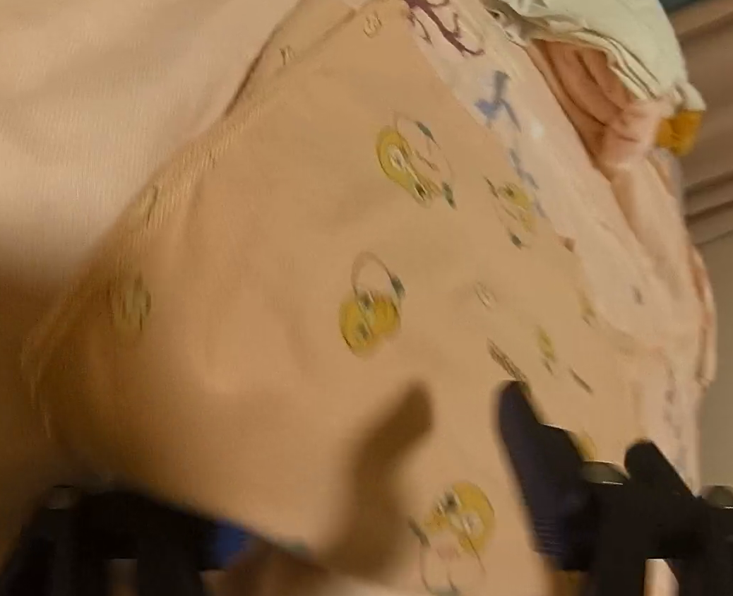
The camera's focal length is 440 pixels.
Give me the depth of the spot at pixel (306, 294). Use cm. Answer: The camera is 12.0 centimetres from the spot at pixel (306, 294).
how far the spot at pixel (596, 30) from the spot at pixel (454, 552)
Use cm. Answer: Close to 53.5 centimetres.
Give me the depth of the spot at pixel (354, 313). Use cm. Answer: The camera is 13.0 centimetres from the spot at pixel (354, 313).
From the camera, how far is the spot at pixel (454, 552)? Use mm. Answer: That's 134 millimetres.
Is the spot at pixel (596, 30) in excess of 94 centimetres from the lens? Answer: no
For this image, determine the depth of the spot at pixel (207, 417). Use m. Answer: That's 0.091 metres.
